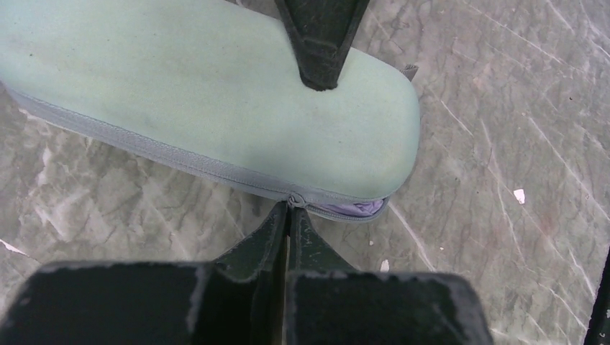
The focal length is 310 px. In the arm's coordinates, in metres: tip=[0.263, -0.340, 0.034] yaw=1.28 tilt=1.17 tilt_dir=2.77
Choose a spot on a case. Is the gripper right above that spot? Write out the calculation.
Case: at (216, 93)
Spot straight below the gripper: (286, 216)
Offset right in the picture ≈ -0.036 m
Offset up in the picture ≈ 0.040 m
Picture right, in the arm's axes = (cos(yaw), sin(yaw)) = (cos(1.28), sin(1.28)) = (0.287, 0.958)
Picture up, in the arm's axes = (-sin(yaw), cos(yaw)) = (-0.958, 0.287)
Move = offset right * picture right + offset up * picture up = -0.036 * (0.287, 0.958) + 0.040 * (-0.958, 0.287) = (-0.049, -0.023) m
New position = tip + move = (0.263, -0.340) + (-0.049, -0.023) = (0.214, -0.363) m
Length of the move = sqrt((-0.049)^2 + (-0.023)^2) = 0.054 m
Lined up (within 0.02 m)? 0.054 >= 0.02, so no
